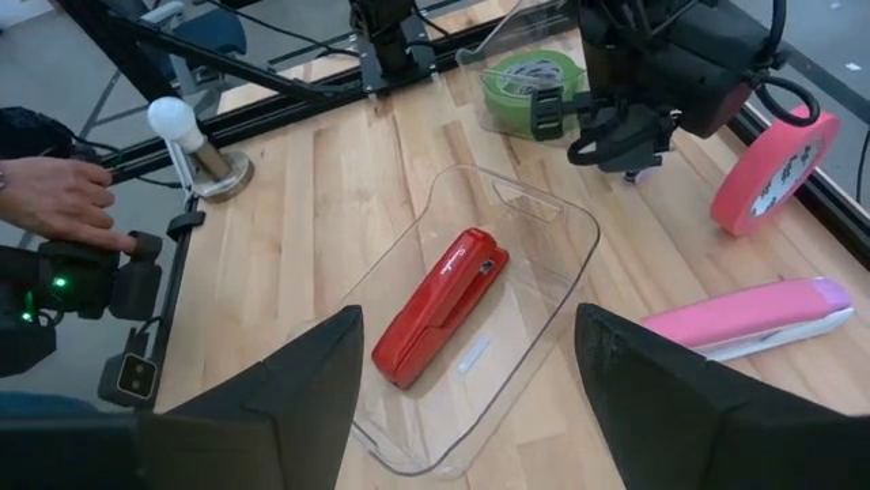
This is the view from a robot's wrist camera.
### Using column numbers that increase to the right, is the column of the pink tape roll the bigger number compared with the red stapler @ x=454, y=286?
yes

### Starting above the red stapler @ x=454, y=286, does the gripper need to move left in the image to reach the pink tape roll?
no

